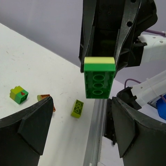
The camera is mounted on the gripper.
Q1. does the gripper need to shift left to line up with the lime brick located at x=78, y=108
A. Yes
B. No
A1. A. Yes

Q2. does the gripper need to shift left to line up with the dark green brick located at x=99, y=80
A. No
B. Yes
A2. A. No

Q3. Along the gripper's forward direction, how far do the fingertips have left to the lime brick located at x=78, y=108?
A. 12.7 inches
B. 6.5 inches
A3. B. 6.5 inches

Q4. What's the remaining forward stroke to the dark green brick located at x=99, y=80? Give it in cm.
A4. 1.8 centimeters.

